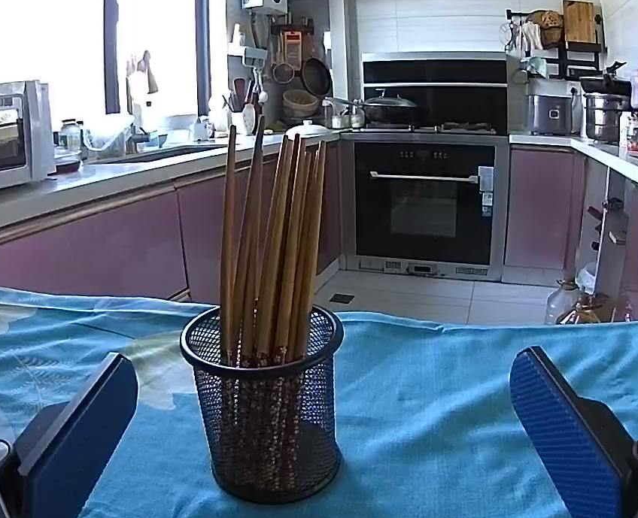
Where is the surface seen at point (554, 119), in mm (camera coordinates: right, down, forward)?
(1253, -727, 2149)

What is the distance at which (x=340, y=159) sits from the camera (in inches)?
97.28

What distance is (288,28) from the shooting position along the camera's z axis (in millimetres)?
2701

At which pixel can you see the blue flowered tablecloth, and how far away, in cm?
(431,497), 24.0 cm

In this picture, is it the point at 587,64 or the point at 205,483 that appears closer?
the point at 205,483

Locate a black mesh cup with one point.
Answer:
[271, 407]

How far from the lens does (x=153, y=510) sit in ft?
0.76

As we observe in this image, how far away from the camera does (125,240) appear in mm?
1074

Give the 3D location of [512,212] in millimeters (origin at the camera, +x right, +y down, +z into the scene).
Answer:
(994, -229, 2221)

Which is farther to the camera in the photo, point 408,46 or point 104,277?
point 408,46

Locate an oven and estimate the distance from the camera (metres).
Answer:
[423,205], 2.396 metres

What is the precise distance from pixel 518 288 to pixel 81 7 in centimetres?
246.9

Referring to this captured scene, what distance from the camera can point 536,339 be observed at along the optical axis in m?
0.40

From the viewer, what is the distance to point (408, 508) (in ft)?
0.77

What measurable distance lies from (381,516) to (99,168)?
4.207 feet

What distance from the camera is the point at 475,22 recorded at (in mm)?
2451

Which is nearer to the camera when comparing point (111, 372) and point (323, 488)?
point (111, 372)

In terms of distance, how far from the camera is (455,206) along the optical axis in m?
2.33

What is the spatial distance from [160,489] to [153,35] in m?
2.25

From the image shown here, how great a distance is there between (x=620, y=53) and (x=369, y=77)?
1.53 m
